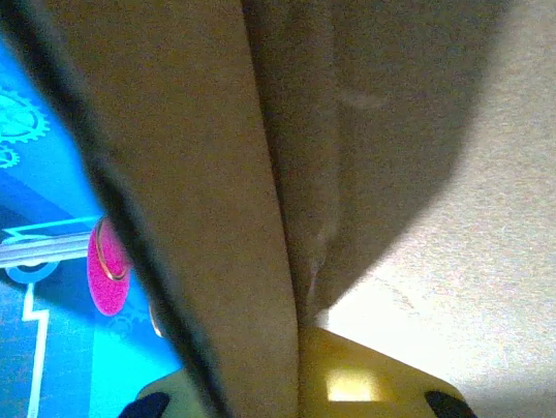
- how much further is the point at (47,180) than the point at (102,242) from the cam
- 35.5 cm
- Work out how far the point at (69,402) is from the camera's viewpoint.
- 75.7 cm
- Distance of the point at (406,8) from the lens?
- 6.6 cm
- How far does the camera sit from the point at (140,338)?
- 79.8 cm
